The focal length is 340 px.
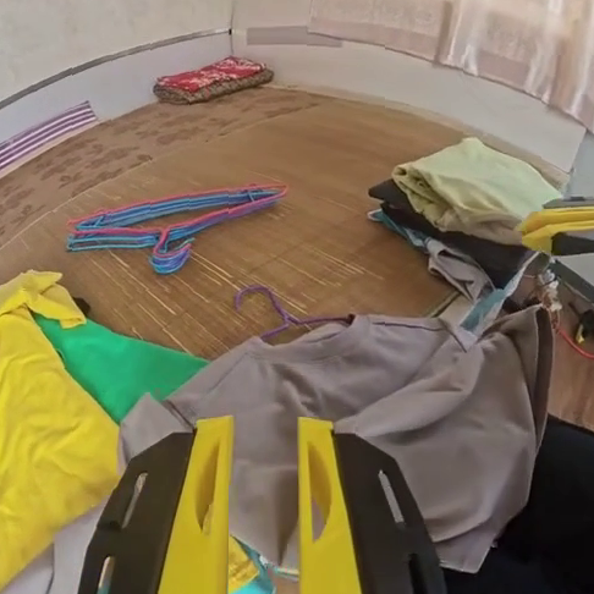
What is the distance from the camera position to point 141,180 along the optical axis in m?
0.965

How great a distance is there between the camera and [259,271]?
0.604 m

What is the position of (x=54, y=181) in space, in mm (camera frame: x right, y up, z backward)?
(-865, 500, -1105)

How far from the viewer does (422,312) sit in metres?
0.537

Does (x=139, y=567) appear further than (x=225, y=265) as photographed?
No

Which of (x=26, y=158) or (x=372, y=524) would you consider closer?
(x=372, y=524)

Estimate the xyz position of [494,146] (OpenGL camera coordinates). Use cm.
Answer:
(76.1, 64.8, -124.2)

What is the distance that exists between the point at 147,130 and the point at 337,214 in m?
1.128

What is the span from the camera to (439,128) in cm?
131.6

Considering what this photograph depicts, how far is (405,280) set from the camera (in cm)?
59.6

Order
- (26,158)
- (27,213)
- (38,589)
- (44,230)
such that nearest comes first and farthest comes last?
(38,589) < (44,230) < (27,213) < (26,158)

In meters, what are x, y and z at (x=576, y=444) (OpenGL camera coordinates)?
(0.326, -0.136, -0.297)

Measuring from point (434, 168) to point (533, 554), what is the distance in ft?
2.001

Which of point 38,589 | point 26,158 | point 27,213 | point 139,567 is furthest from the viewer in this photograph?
point 26,158

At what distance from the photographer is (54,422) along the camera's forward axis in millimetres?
329

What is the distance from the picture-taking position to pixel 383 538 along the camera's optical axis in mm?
65

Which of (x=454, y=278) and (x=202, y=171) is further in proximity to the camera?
(x=202, y=171)

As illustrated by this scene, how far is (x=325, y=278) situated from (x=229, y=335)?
19.5cm

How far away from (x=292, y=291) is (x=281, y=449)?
0.932ft

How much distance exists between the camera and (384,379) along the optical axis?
41.9 centimetres

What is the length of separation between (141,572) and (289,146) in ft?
3.851

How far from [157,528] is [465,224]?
0.592 m

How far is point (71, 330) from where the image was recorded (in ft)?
1.487
